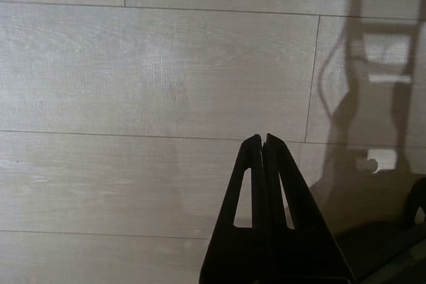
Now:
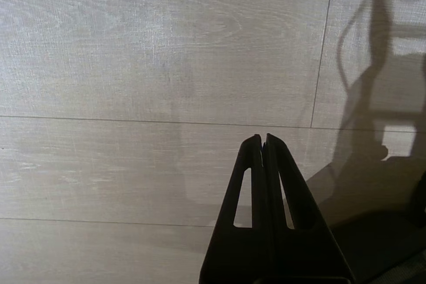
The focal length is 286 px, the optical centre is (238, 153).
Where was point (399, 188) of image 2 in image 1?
[390, 200]
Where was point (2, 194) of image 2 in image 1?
[12, 207]
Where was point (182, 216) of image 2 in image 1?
[184, 229]
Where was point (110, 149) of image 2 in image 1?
[118, 163]
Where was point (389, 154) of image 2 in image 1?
[379, 167]
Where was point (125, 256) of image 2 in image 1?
[127, 269]
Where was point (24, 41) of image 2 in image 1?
[46, 64]
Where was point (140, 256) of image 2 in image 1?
[141, 269]
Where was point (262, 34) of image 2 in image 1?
[259, 58]
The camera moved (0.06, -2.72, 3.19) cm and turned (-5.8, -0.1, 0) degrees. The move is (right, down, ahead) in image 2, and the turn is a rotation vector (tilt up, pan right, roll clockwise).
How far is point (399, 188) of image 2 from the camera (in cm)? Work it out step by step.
In image 1: (390, 200)
Lens distortion: small
With the camera's turn undone = (390, 200) rotated by (5.8, 0.1, 0) degrees = (389, 171)
Parallax in y = 171 - 188 = -17 px
Pixels from centre = 171 - 153 = 18 px
Depth = (focal length * move down - pixels from centre * move ahead) / parallax = (286 * (-2.72) - 18 * 3.19) / (-17) = (-777.92 - 57.42) / (-17) = -835.34 / (-17) = 49.1 cm
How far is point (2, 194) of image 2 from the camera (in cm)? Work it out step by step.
In image 1: (12, 207)
Lens distortion: too large to triangulate
Depth by eye ~ 50.4 cm
